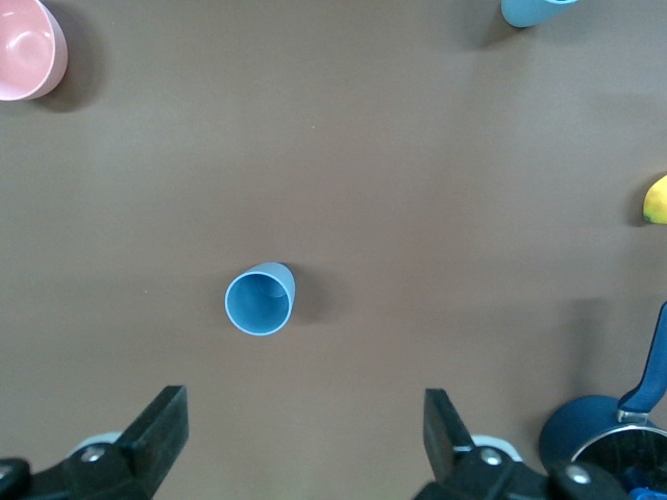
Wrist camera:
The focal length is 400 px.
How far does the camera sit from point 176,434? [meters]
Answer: It's roughly 0.141 meters from the lens.
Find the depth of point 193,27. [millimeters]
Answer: It's 511 millimeters away.
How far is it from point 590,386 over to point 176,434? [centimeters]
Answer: ~62.7 centimeters
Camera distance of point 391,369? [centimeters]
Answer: About 58.8 centimeters.
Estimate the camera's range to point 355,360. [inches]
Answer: The depth is 23.1 inches.
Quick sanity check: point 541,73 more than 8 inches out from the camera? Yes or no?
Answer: yes
